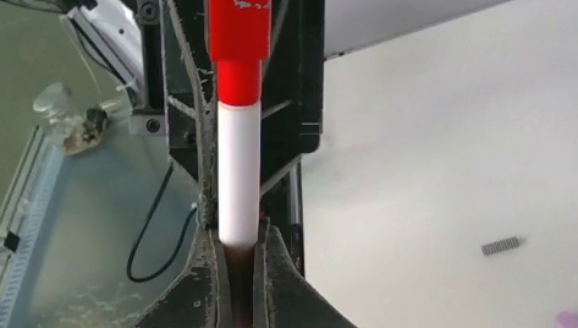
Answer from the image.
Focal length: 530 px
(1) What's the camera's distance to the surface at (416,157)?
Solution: approx. 66.5 centimeters
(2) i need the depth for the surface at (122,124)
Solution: approx. 95.6 centimeters
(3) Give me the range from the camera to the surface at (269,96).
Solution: approx. 16.3 centimeters
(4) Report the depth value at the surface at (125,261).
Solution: approx. 73.8 centimeters
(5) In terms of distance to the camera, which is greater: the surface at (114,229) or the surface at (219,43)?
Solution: the surface at (114,229)
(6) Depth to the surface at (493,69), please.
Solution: approx. 70.8 centimeters
